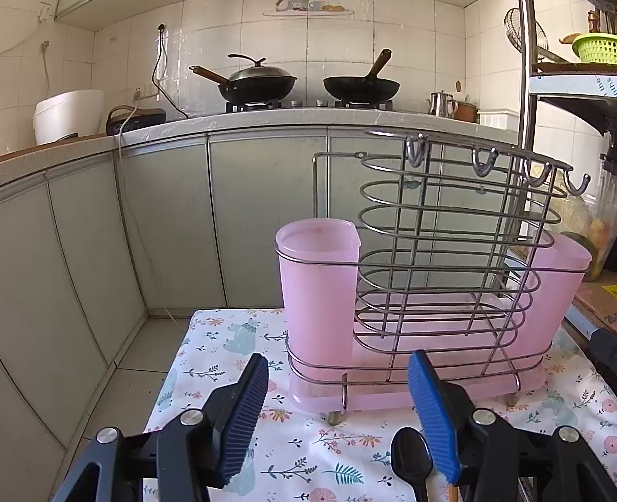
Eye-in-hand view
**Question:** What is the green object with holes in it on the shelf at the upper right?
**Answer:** A plastic basket

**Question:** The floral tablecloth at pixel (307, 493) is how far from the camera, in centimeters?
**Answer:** Around 17.9 cm.

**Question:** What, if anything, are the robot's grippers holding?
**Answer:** Nothing

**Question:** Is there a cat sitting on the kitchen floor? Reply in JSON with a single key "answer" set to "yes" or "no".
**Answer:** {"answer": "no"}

